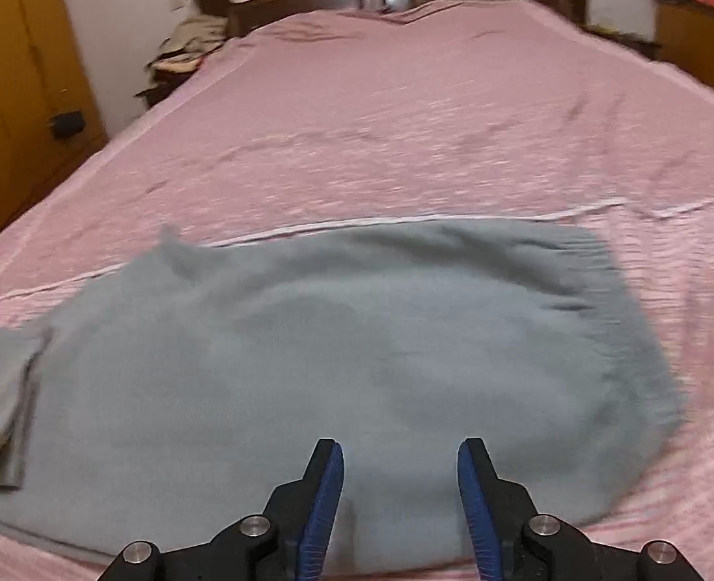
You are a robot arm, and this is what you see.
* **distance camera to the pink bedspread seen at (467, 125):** 38.3 cm
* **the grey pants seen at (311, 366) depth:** 19.3 cm
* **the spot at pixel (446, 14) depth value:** 134.4 cm
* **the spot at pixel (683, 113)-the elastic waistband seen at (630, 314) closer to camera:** the elastic waistband seen at (630, 314)
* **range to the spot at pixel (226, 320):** 22.9 cm
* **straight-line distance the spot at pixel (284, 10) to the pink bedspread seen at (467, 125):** 187.9 cm
